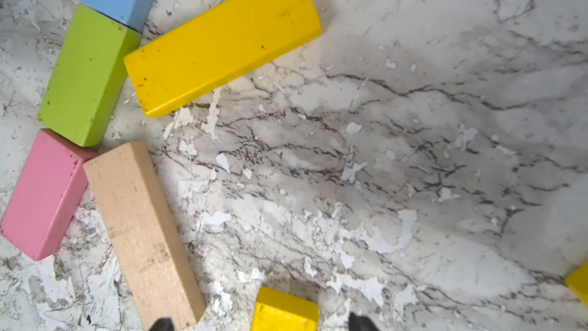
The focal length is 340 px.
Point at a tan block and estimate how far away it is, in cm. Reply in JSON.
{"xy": [121, 172], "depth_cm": 16.9}
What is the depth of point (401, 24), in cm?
15.4
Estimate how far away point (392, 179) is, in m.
0.16
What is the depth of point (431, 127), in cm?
15.4
